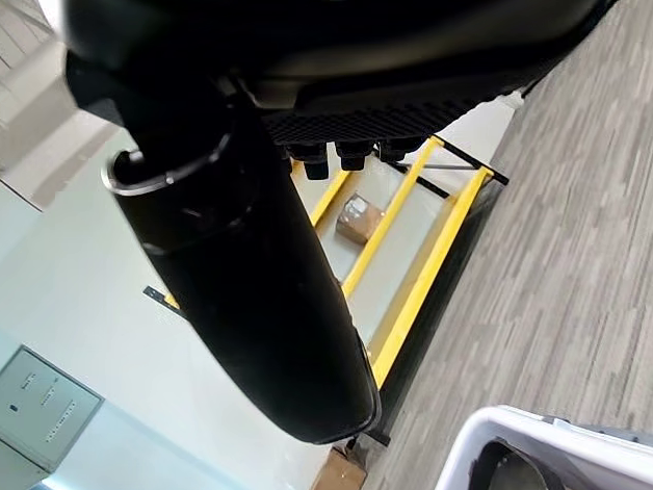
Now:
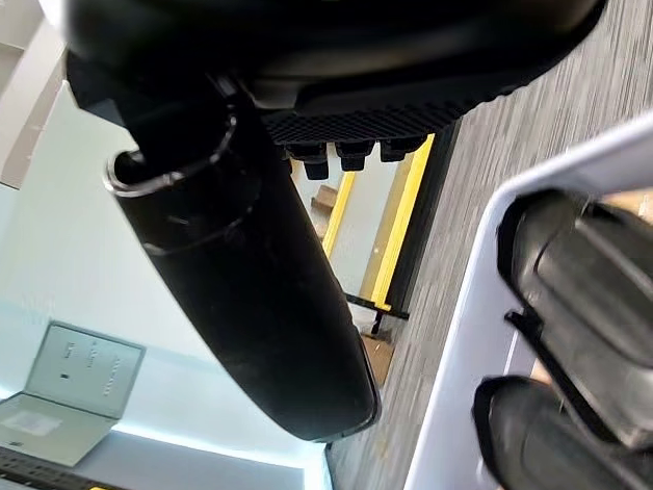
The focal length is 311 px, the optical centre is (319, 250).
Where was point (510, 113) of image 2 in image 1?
[524, 258]
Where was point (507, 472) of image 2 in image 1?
out of view
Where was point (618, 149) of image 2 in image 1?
[609, 475]
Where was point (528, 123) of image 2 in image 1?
[541, 276]
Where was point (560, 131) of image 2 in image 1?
[573, 299]
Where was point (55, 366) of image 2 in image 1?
[9, 394]
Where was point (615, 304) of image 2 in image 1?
out of view
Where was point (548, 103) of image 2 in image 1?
[563, 264]
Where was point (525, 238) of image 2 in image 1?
out of view
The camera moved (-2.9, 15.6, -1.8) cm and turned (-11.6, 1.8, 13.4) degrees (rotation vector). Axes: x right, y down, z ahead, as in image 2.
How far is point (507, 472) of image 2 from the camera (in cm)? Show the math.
Same point in image 1: out of view, so can't triangulate
Estimated depth ≈ 31.4 cm
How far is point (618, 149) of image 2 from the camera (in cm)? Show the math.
Same point in image 1: (609, 475)
Lens distortion: too large to triangulate
Estimated depth ≈ 27.5 cm
